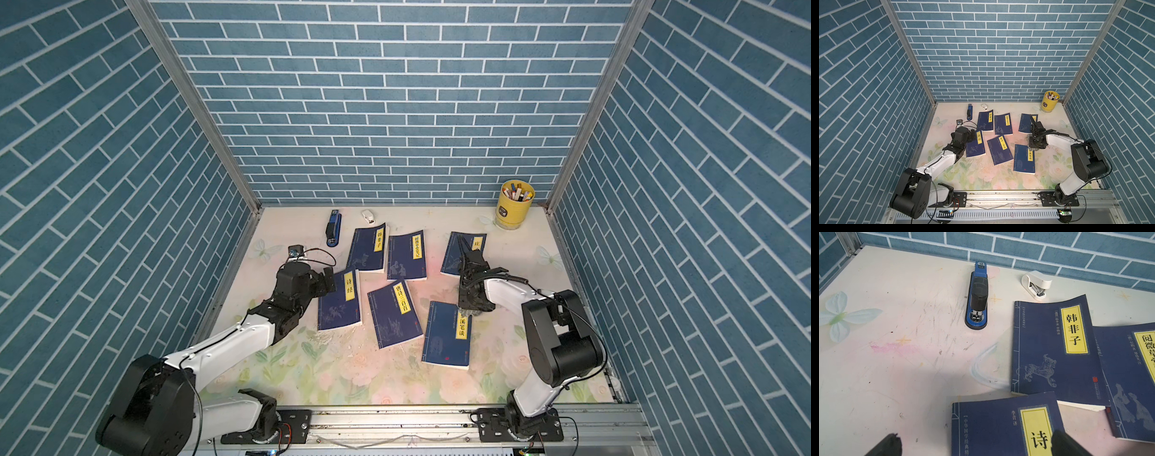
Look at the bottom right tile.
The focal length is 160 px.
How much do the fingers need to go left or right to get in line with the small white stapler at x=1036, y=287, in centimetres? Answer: Approximately 12.9 cm right.
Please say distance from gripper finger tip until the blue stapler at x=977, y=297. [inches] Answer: roughly 7.6 in
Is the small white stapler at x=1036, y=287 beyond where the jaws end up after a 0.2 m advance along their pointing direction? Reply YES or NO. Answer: YES.
